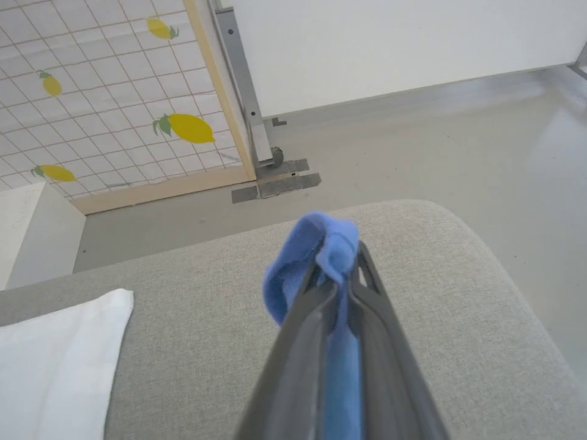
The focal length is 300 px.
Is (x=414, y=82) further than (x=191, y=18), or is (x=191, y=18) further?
(x=414, y=82)

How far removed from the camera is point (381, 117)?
1.002 metres

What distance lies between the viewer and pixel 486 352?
0.235 m

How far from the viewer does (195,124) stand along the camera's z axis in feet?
2.376

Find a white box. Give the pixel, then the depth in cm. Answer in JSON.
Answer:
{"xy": [1, 238], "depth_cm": 69.4}

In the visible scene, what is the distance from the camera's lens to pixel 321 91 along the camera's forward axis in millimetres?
894

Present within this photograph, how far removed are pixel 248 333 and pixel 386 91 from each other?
35.12 inches

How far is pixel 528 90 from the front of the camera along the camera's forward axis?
971 mm

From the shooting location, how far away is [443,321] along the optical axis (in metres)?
0.255

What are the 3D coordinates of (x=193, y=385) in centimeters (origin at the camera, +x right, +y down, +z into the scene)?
(-7.8, 13.1, 24.9)

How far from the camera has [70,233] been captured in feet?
2.729

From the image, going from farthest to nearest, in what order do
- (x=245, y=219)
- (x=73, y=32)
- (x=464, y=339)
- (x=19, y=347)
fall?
(x=245, y=219)
(x=73, y=32)
(x=19, y=347)
(x=464, y=339)

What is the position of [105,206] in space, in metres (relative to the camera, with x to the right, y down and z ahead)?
(-0.510, -0.036, 0.885)

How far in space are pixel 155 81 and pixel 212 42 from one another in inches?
5.47

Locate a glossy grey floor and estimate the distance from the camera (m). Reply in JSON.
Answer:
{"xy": [582, 183], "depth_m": 0.717}

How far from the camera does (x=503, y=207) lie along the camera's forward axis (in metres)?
0.720

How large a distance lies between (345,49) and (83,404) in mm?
878

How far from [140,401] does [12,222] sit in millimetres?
698

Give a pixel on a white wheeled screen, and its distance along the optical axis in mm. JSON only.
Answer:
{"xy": [403, 42], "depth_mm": 806}

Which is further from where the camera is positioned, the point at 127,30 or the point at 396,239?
the point at 127,30
